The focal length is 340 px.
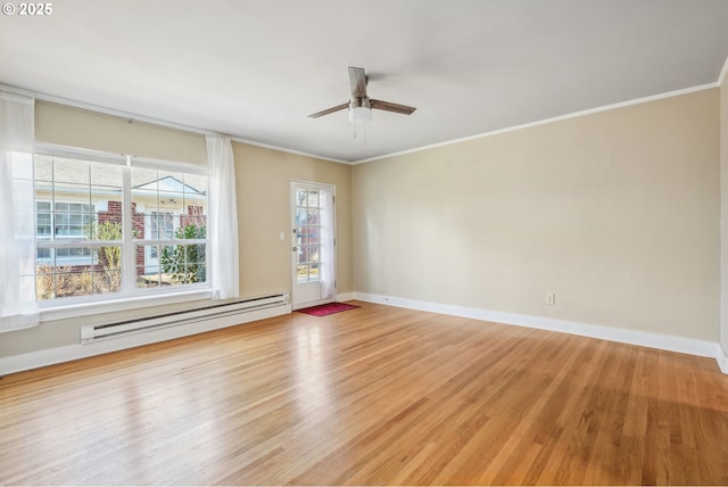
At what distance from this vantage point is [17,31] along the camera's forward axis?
2.29 meters

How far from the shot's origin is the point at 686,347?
344 cm

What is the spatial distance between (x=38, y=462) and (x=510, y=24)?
155 inches

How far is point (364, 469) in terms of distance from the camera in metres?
1.78

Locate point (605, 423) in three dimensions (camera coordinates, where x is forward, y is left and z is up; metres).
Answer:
(2.20, -1.58, -1.18)

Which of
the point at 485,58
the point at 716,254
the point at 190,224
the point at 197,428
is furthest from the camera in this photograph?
the point at 190,224

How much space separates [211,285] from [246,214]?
3.72ft

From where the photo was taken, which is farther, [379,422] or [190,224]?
[190,224]

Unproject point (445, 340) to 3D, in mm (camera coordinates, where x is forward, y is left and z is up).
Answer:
(3959, -958, -1145)

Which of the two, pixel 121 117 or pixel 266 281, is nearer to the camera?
pixel 121 117

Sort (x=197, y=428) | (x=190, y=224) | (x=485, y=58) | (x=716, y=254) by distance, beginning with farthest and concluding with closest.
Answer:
(x=190, y=224)
(x=716, y=254)
(x=485, y=58)
(x=197, y=428)

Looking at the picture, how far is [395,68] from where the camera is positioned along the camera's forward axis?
287 cm

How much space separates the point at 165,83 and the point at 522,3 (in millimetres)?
3003

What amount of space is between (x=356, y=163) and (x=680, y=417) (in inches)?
219

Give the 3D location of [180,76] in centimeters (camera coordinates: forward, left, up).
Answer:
(298, 163, 148)

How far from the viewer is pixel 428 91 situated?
11.0 ft

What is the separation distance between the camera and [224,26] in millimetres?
2283

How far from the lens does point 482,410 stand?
2385 mm

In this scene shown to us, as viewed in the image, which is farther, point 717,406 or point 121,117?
point 121,117

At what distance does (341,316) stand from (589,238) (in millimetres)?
3475

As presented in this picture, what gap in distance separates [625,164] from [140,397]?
5.24 meters

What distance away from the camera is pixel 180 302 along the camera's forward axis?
4.30 m

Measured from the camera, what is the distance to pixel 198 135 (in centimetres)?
453
